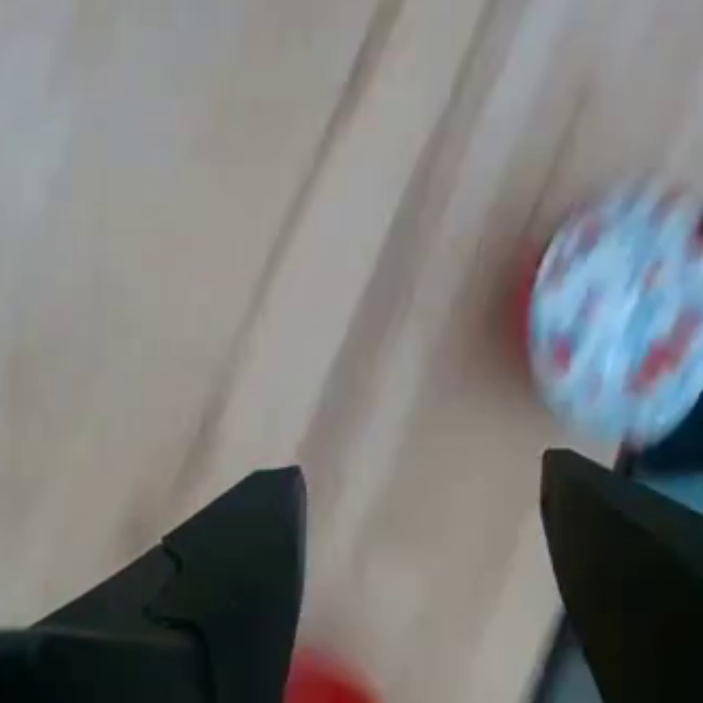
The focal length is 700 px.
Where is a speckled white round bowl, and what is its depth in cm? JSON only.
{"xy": [631, 313], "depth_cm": 34.7}
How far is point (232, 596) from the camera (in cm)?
6.7
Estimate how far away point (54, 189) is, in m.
0.271
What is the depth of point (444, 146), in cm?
34.1
